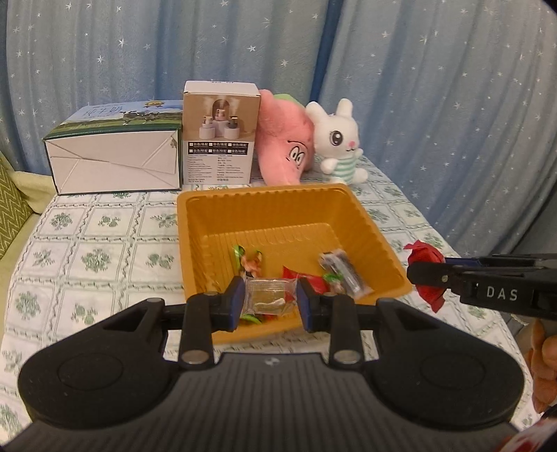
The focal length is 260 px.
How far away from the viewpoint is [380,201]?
54.7 centimetres

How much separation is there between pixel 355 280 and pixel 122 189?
427 millimetres

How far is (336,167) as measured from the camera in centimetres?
50.3

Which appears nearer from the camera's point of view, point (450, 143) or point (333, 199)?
point (333, 199)

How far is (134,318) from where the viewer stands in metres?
0.080

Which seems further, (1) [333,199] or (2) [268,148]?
(2) [268,148]

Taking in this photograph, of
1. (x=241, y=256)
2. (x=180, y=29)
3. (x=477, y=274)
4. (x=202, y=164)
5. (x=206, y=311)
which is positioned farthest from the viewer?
(x=180, y=29)

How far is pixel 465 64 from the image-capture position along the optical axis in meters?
0.532

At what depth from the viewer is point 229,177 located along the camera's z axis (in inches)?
19.60

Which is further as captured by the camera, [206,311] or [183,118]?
[183,118]

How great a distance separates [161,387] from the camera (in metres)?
0.046

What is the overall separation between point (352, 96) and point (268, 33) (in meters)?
0.282

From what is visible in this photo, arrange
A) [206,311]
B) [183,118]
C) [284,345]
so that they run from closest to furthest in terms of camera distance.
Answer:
[206,311] → [284,345] → [183,118]

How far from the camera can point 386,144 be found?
0.773m

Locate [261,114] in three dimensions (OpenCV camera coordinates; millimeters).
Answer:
(-18, -193, 446)

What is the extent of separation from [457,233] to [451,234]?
33 millimetres

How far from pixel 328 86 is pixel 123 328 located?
2.222ft

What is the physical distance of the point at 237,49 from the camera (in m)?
0.590

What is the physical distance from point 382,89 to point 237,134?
0.481 meters

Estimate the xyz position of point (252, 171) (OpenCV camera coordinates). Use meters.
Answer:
(-0.039, -0.099, 0.528)

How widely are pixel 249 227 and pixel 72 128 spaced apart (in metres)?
0.380

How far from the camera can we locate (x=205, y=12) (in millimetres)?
500

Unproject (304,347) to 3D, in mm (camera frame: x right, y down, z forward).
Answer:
(39, 150, 278)
